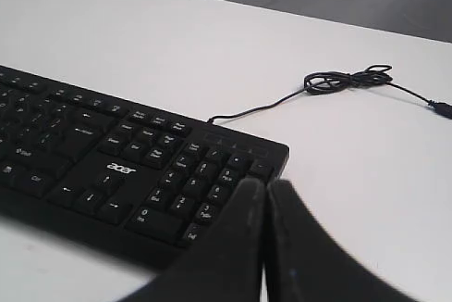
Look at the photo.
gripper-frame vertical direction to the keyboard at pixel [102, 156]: down
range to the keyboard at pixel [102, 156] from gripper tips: 10.3 inches
